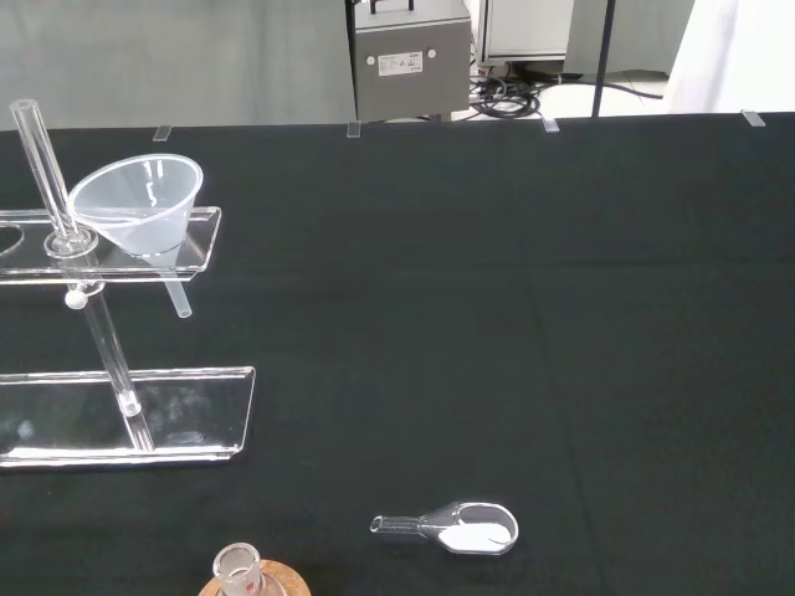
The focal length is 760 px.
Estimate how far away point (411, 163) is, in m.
0.973
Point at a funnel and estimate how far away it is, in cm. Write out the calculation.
Pixel: (138, 204)
Edges: (92, 172), (188, 220)
Size in the image = sqrt((188 - 92)^2 + (220 - 172)^2) = 107 px
True size: about 7.6 cm
Depth = focal length * true size / size in the image = 760 * 7.6 / 107 = 54.0 cm
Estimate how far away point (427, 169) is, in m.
0.962
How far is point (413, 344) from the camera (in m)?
0.714
